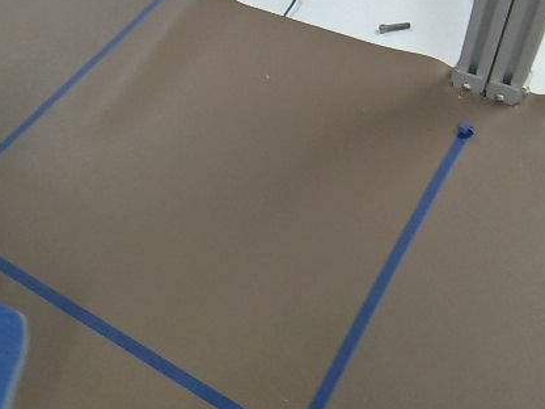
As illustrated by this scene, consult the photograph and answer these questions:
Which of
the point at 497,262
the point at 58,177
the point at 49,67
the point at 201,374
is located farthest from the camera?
the point at 49,67

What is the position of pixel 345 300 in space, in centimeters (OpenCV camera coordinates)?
(5.8, 7.6, 48.6)

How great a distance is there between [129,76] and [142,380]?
1.121 feet

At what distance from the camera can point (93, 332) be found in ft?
1.587

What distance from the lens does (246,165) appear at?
0.571m

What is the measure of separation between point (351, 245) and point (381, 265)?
0.030 m

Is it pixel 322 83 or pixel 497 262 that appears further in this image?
pixel 322 83

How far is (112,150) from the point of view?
59.5 cm

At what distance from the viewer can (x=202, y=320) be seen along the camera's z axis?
484 mm

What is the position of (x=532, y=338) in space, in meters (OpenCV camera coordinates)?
(0.192, 0.099, 0.458)

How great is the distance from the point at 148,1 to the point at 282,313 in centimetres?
44.4

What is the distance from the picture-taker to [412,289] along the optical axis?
48.8cm

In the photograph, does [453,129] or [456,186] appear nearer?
[456,186]

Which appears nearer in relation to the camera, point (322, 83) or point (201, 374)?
point (201, 374)

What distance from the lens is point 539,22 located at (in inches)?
20.04

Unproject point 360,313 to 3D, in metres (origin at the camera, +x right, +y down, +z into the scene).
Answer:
(0.069, 0.085, 0.478)

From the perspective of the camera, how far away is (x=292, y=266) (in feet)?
1.659

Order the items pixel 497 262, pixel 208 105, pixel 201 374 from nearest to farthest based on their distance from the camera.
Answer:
pixel 201 374 < pixel 497 262 < pixel 208 105

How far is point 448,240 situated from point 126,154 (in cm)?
31.1

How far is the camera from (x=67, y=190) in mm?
569

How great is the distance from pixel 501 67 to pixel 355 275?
0.239 meters

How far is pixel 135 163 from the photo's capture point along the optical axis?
0.583m

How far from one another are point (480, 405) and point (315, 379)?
116 mm
